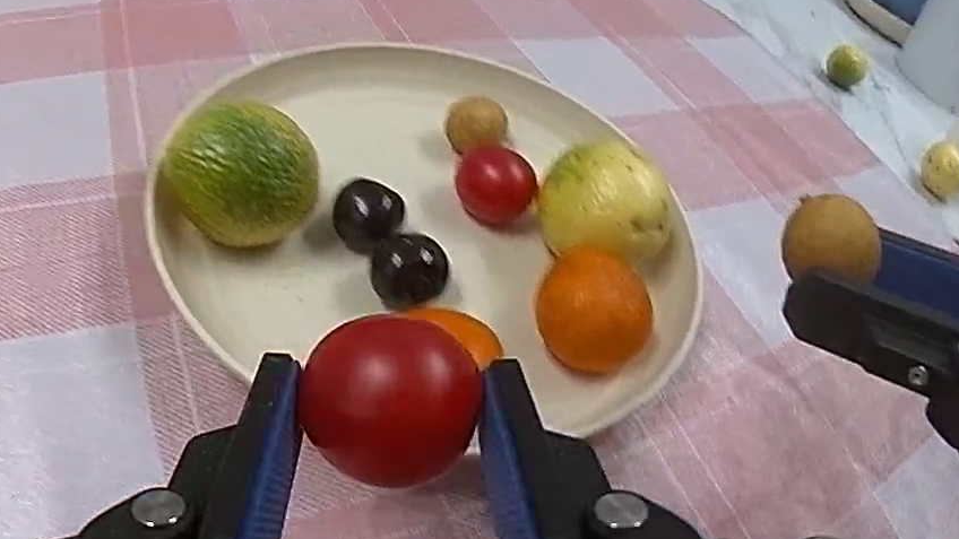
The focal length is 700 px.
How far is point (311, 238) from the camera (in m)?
0.240
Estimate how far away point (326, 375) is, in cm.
11.0
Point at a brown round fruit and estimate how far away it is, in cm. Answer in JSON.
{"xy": [829, 235], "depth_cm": 14.5}
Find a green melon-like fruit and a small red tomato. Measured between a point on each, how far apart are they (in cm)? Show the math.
Green melon-like fruit: pixel (241, 171), depth ≈ 20.7 cm
Small red tomato: pixel (495, 188), depth ≈ 24.7 cm
Difference in the image plane ≈ 8.3 cm
Depth difference = 24.7 - 20.7 = 4.0 cm
Distance = √(difference in the image plane² + depth difference²) = √(8.3² + 4.0²) = 9.2 cm
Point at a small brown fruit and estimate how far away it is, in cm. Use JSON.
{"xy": [475, 123], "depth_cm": 27.6}
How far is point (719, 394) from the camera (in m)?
0.220
